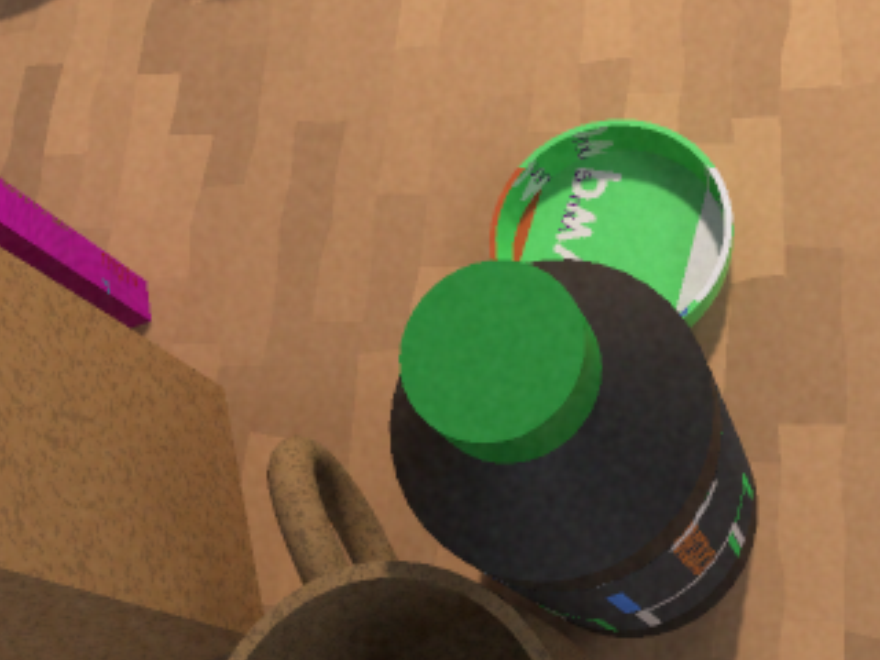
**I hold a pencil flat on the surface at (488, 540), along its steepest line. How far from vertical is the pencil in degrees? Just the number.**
35

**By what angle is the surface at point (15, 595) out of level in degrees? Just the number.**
90

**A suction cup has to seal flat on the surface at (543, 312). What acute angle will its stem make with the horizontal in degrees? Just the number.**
90

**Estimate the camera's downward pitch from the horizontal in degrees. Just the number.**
63

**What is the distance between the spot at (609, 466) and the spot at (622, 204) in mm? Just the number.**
133

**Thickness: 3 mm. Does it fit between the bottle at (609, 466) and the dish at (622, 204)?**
yes

